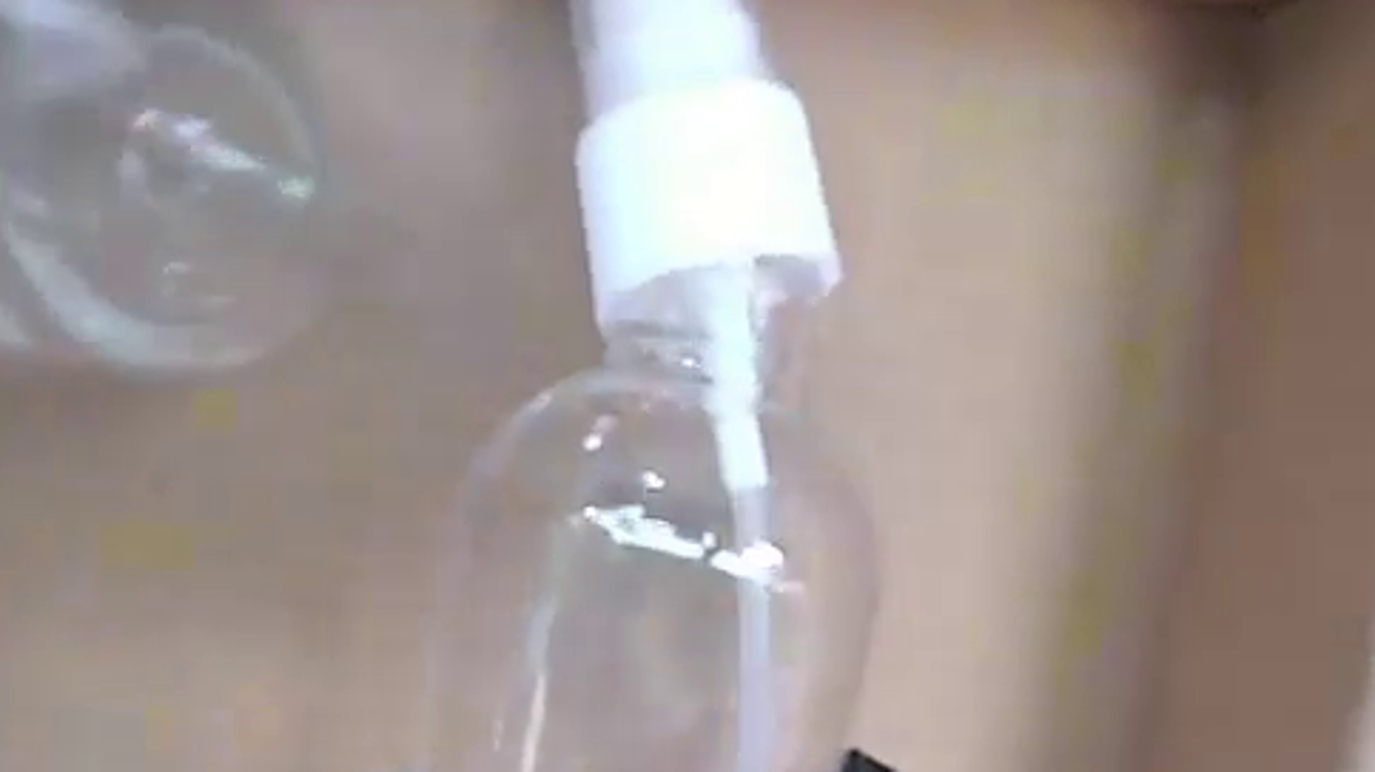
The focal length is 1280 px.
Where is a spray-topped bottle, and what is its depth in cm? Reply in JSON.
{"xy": [653, 619], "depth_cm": 13.2}
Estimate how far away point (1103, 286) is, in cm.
14.5
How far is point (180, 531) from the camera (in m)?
0.149
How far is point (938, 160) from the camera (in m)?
0.143
